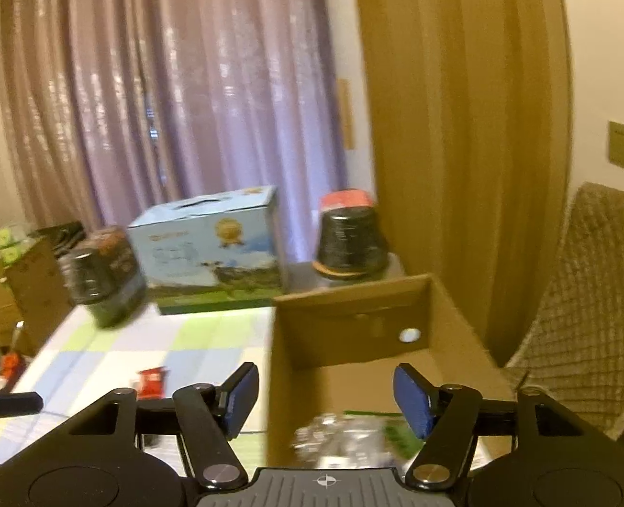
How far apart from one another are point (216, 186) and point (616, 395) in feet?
5.30

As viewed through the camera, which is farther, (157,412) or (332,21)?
(332,21)

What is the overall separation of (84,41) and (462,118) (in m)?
1.68

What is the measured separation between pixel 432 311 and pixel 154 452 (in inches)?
16.72

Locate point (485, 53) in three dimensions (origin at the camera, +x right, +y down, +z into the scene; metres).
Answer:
(0.357, -0.431, 0.606)

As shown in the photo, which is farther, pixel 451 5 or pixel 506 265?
pixel 506 265

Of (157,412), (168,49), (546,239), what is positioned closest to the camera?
(157,412)

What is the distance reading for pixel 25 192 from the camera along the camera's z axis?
1.54 metres

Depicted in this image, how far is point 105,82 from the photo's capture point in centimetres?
132.6

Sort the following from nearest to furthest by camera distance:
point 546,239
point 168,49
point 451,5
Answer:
point 451,5 < point 546,239 < point 168,49

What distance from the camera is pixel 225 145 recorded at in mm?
1508

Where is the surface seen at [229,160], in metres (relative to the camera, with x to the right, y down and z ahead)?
(-0.367, -0.416, 1.537)

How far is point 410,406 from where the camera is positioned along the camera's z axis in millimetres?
99

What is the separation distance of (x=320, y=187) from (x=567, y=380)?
1.21 metres

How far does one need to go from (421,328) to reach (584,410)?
47.1 centimetres

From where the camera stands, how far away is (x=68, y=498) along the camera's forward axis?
0.04 meters

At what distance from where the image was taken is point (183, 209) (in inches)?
25.30

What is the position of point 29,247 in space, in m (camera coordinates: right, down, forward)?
(-1.157, -0.053, 1.132)

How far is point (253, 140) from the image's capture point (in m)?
1.47

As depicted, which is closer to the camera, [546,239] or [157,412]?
[157,412]

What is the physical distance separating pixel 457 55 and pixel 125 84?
138.4 centimetres

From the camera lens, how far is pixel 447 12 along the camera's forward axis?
1.878 ft

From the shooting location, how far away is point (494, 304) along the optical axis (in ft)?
2.85
